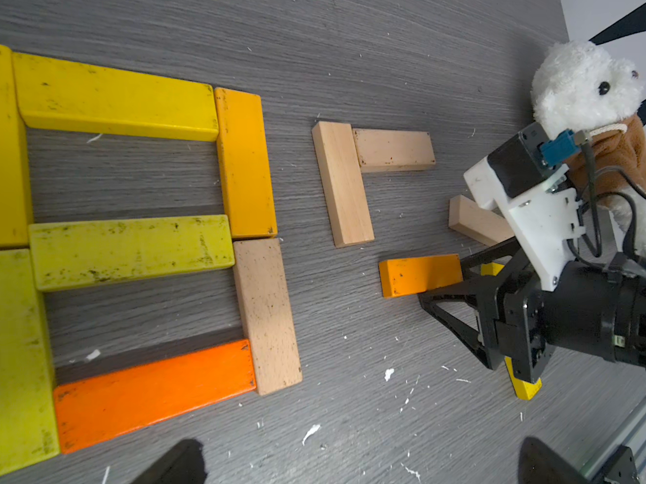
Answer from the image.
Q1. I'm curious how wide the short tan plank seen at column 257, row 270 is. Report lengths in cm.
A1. approximately 3.1 cm

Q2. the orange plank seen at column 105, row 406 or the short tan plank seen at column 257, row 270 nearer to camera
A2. the orange plank

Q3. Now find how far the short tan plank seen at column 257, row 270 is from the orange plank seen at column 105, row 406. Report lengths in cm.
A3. approximately 9.9 cm

